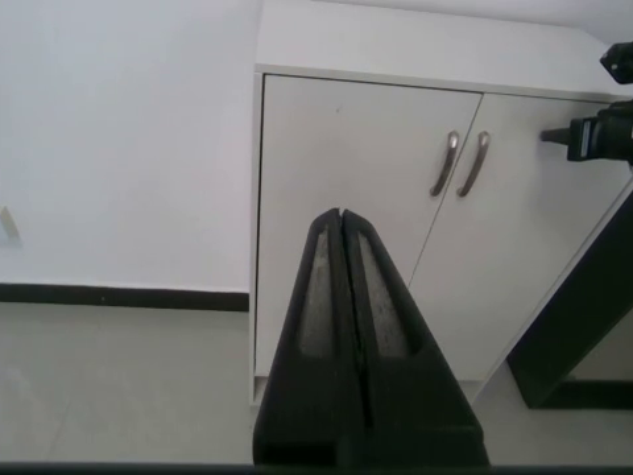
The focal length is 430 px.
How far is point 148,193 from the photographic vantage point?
62.6cm

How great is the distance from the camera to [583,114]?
36.7 cm

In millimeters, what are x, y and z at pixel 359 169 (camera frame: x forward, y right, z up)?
(379, 37, 59)

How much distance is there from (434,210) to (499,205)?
0.213 ft

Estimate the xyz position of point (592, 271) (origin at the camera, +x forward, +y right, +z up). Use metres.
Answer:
(0.615, 0.389, -0.048)

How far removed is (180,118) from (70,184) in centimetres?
20.1

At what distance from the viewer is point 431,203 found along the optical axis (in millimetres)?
416

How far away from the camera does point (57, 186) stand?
24.07 inches

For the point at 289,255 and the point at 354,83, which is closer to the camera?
the point at 354,83

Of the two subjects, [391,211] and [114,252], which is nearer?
[391,211]

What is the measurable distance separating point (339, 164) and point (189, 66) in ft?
0.859

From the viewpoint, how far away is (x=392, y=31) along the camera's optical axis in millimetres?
411

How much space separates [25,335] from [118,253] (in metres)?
0.226

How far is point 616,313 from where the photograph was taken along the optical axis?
0.570 m

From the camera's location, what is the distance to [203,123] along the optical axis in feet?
1.833

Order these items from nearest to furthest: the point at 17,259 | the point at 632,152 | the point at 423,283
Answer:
the point at 632,152 < the point at 423,283 < the point at 17,259

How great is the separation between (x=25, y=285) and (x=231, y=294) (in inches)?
14.07

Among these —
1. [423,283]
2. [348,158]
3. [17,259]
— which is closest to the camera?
[348,158]

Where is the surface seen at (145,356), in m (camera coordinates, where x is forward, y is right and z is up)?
(0.724, -0.292, -0.204)

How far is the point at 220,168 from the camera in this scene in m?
0.605

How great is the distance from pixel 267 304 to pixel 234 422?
11.08 inches

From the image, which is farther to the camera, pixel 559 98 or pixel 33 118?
pixel 33 118

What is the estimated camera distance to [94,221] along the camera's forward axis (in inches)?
25.78
